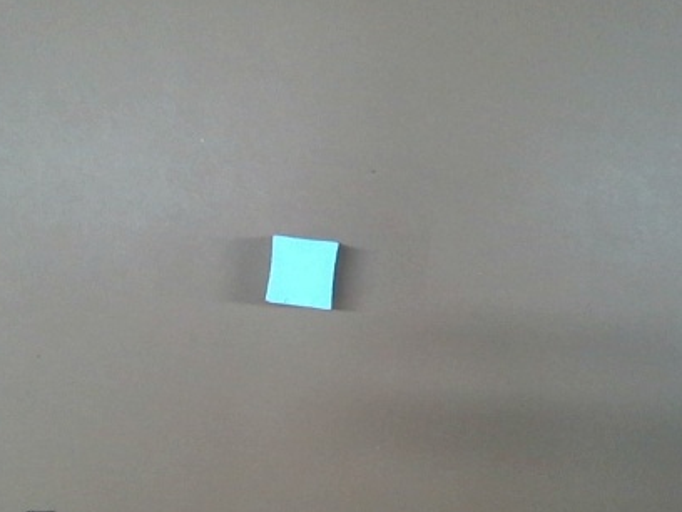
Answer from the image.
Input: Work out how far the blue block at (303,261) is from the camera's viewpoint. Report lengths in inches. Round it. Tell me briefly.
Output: The camera sees the blue block at (303,261) at a depth of 23 inches.
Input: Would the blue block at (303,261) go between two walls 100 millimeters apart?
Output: yep
